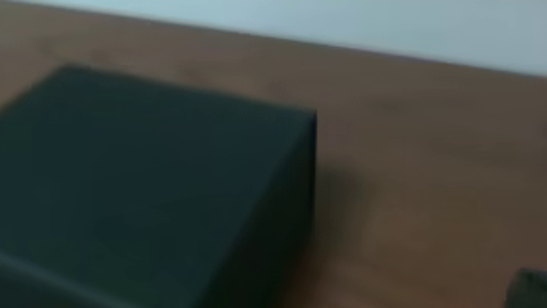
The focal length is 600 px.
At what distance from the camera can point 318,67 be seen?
0.596 metres

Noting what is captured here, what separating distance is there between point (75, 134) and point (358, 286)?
194mm

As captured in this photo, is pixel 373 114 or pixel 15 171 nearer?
pixel 15 171

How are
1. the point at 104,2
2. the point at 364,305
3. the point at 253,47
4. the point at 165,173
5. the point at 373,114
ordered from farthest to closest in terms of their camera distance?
1. the point at 104,2
2. the point at 253,47
3. the point at 373,114
4. the point at 364,305
5. the point at 165,173

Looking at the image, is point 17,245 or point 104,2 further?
point 104,2

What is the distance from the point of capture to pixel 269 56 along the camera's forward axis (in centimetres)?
61.5

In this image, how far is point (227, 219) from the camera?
0.301m

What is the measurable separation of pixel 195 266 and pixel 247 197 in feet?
0.171

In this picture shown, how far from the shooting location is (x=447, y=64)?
0.600 m

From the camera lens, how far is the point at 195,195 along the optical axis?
0.314 metres

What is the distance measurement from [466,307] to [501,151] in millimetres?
164

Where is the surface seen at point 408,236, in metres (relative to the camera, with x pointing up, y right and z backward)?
(-0.052, 0.086, -0.409)

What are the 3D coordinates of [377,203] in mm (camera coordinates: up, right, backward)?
(-33, 70, -434)

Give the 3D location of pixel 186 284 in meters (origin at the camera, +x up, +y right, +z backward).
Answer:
(-0.057, -0.039, -0.268)

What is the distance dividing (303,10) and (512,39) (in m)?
0.209

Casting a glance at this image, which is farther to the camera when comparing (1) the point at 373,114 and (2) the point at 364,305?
(1) the point at 373,114

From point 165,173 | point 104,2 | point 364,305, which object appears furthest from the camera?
point 104,2

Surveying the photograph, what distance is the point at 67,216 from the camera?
300 mm

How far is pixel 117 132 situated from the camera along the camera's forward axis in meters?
0.360

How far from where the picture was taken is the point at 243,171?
330 millimetres

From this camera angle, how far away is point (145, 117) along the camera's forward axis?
37.3cm

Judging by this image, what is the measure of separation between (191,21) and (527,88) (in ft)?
1.217

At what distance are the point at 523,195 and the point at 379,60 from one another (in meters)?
0.217
